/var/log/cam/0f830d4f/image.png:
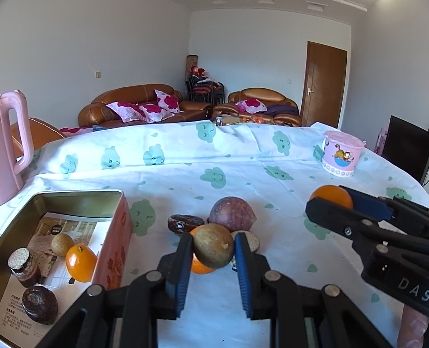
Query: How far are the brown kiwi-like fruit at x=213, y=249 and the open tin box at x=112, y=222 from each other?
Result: 109mm
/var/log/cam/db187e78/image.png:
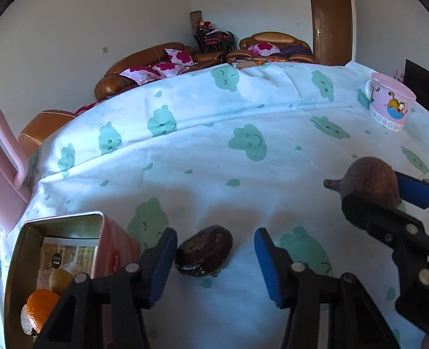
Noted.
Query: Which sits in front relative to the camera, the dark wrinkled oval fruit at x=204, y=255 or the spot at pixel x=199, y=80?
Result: the dark wrinkled oval fruit at x=204, y=255
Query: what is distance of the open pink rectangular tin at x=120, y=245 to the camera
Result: 109mm
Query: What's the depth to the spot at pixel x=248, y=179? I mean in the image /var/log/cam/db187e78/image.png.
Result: 173mm
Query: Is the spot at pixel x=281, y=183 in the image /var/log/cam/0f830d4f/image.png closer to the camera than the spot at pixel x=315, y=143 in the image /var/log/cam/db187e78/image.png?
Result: no
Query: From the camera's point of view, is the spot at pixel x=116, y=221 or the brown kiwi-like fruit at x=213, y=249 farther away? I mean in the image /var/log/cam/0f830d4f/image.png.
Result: the spot at pixel x=116, y=221
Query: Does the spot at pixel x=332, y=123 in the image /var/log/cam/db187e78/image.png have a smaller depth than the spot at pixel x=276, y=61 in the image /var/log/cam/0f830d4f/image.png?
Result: yes
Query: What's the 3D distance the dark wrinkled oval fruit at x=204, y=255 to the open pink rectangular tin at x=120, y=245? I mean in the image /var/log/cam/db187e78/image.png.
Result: 60mm
